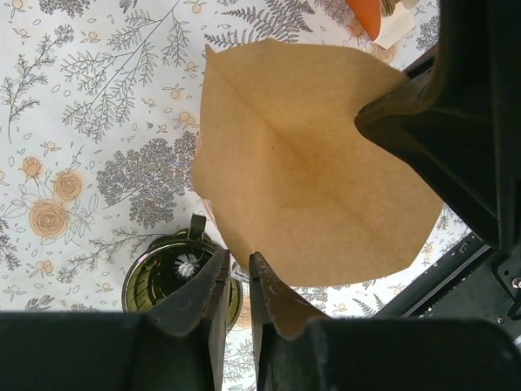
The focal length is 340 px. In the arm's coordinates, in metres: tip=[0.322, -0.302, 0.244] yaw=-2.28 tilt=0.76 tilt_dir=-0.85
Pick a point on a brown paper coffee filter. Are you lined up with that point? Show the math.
Brown paper coffee filter: pixel (303, 192)
Spot straight below the gripper: (238, 256)
Error right in the image ≈ 0.035 m
Error up in the image ≈ 0.027 m
Image right, in the arm's axes = (cos(yaw), sin(yaw)) = (cos(-2.28), sin(-2.28)) = (-0.651, -0.759)
Image up, in the arm's axes = (-sin(yaw), cos(yaw)) = (0.759, -0.651)
Move = error right × image right + error up × image up = 0.035 × (-0.651, -0.759) + 0.027 × (0.759, -0.651) = (-0.002, -0.044) m
Target = tip + move = (0.322, -0.302) + (-0.002, -0.044) = (0.320, -0.346) m
Distance to move = √((-0.002)² + (-0.044)²) = 0.044 m
Lined up (within 0.02 m)? 0.044 ≥ 0.02, so no
